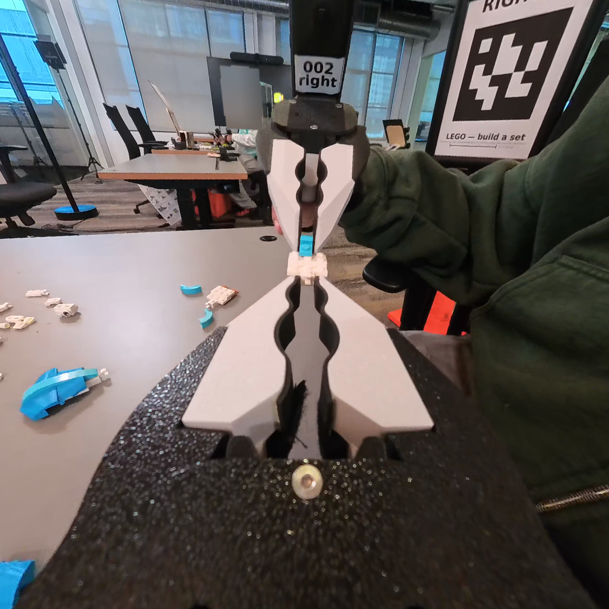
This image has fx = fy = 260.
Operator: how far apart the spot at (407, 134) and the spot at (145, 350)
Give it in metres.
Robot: 3.917 metres
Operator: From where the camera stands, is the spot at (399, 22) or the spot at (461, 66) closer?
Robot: the spot at (461, 66)
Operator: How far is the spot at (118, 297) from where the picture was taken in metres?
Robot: 0.319 metres
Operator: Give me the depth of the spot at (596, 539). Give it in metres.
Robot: 0.170 metres
